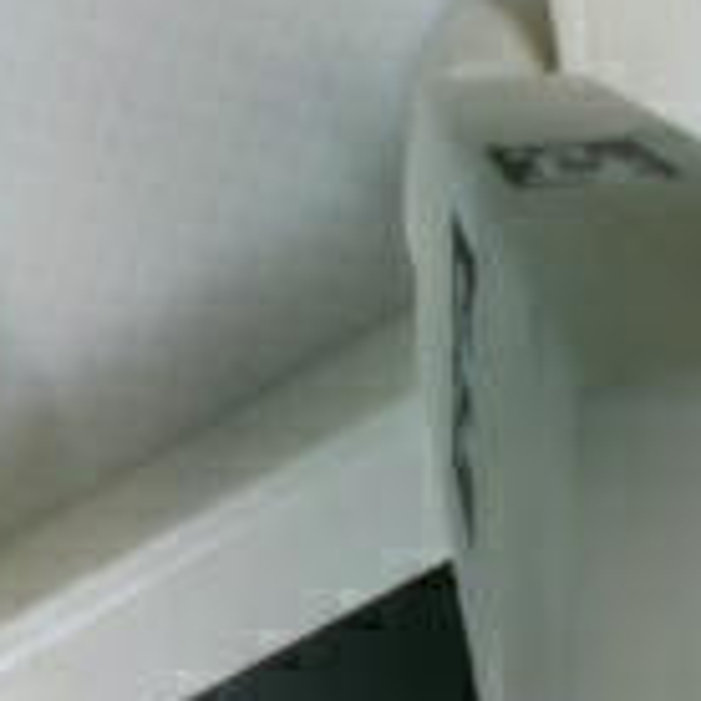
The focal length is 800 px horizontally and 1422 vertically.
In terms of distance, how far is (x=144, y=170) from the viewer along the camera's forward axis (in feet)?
0.642

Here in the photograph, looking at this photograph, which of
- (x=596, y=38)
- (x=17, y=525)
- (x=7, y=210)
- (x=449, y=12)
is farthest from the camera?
(x=17, y=525)

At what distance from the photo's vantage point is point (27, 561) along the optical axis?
21.6cm

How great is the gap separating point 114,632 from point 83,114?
6.9 centimetres

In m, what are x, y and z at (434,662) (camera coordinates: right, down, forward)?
(0.024, 0.051, 0.231)

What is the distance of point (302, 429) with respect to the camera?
0.190 m

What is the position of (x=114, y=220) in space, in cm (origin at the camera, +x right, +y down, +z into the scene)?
(-5.6, -1.7, 20.0)

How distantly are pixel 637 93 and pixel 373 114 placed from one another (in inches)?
2.37

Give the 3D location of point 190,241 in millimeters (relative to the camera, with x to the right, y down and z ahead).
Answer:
(-38, -15, 199)

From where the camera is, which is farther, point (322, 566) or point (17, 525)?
point (17, 525)

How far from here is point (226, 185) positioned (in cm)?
19.4

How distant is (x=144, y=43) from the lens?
0.188 m

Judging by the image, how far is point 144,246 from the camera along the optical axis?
20.1cm

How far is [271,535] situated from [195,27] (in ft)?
0.220

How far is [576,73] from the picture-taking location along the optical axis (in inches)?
6.05

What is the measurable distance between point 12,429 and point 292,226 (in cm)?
8.2

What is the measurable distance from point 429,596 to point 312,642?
0.115 feet

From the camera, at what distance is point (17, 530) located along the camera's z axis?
0.226 metres

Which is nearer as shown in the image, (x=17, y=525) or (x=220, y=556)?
(x=220, y=556)

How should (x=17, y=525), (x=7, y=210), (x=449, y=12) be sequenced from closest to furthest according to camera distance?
(x=449, y=12), (x=7, y=210), (x=17, y=525)

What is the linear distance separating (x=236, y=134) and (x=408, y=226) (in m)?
0.042

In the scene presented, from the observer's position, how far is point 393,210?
0.626ft

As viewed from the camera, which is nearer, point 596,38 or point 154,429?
point 596,38
